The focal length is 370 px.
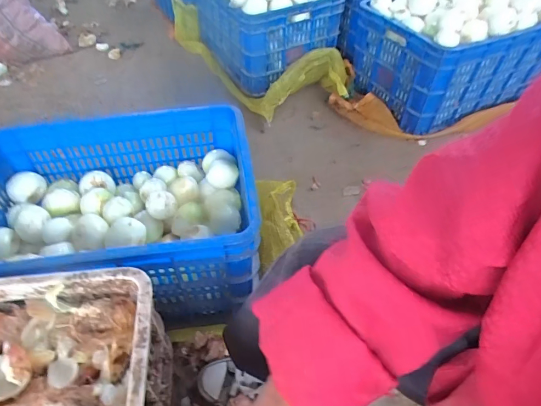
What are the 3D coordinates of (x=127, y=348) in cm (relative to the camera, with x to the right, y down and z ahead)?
(-17.3, 17.5, 43.9)

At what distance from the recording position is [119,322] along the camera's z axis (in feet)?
1.487

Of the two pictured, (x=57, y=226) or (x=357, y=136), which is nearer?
(x=57, y=226)

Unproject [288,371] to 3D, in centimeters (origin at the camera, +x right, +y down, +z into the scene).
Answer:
(1.2, 11.4, 25.6)

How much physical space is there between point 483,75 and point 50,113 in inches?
43.61

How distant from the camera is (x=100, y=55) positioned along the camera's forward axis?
1023 mm

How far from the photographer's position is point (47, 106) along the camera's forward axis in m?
0.974

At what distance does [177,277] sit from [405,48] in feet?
2.318

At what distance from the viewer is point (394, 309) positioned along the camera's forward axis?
0.835ft

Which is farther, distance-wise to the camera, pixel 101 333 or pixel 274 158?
pixel 274 158

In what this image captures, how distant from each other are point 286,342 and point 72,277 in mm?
318

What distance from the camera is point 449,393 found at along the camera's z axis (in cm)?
32.4

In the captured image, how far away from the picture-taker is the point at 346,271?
0.893ft

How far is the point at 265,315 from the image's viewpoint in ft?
0.969

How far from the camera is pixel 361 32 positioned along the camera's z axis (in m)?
0.938

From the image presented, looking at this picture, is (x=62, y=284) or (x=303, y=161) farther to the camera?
(x=303, y=161)

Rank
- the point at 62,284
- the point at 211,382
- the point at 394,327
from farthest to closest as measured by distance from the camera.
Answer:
the point at 211,382 → the point at 62,284 → the point at 394,327

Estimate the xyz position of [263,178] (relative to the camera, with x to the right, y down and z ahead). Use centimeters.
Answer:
(-1.7, -5.9, 89.5)

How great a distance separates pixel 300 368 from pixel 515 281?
0.137 meters

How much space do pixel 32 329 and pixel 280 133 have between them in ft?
2.458

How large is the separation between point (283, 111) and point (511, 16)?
0.526 metres

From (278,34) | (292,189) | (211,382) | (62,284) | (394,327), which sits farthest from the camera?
(278,34)

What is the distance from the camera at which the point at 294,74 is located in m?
0.998
